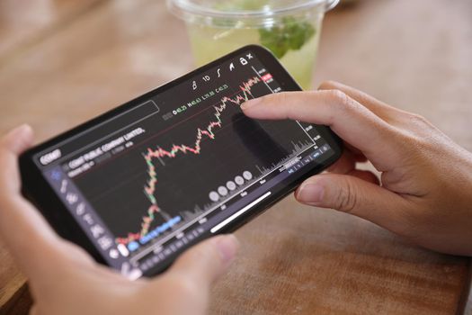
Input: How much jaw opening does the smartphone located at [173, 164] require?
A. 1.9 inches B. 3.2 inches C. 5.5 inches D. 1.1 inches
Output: B.
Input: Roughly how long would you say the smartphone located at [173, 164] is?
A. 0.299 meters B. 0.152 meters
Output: B.
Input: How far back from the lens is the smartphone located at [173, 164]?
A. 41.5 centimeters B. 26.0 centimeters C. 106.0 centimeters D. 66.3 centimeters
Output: A.
